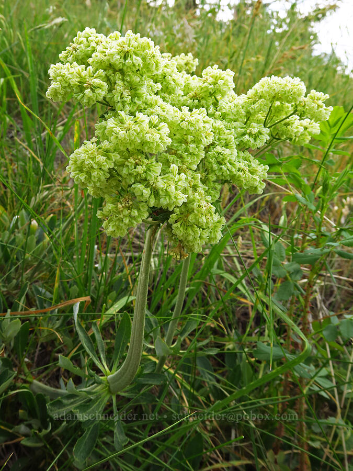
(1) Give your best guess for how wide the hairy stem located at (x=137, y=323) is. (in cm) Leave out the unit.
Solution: 0.4
